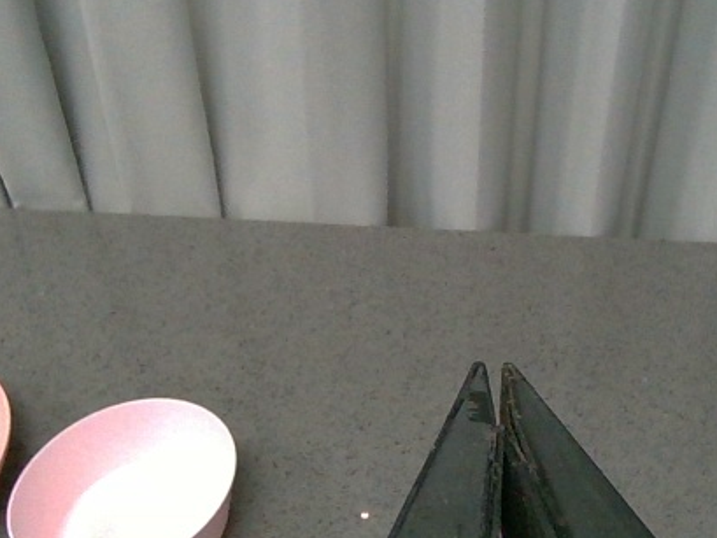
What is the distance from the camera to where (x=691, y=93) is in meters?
0.639

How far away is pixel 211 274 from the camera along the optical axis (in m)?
0.672

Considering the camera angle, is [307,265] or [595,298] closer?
[595,298]

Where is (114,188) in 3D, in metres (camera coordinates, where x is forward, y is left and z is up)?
(0.758, 0.257, 0.087)

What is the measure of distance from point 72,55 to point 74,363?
302mm

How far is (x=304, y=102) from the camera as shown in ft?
2.191

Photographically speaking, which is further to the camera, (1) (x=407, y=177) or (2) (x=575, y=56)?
(1) (x=407, y=177)

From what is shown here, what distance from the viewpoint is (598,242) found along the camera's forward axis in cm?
70.2

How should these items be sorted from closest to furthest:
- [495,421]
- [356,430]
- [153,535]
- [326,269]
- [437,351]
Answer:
[495,421], [153,535], [356,430], [437,351], [326,269]

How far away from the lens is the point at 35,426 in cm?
51.3

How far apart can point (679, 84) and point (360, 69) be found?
309mm

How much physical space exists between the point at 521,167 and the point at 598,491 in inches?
26.45

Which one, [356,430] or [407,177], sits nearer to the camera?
[356,430]

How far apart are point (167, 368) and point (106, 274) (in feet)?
0.541

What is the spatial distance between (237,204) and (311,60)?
0.190 m

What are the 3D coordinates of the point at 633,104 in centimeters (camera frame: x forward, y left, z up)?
(64.0, -26.3, 15.8)

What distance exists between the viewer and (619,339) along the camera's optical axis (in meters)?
0.568

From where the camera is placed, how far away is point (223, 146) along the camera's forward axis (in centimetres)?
72.1

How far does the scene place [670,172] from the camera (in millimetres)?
692

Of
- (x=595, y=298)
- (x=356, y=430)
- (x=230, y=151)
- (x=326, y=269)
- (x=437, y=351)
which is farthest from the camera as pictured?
(x=230, y=151)

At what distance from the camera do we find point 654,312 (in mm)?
597

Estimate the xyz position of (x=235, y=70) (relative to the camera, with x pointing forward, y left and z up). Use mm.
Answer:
(670, 117, 190)

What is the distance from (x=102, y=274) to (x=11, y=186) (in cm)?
17.4
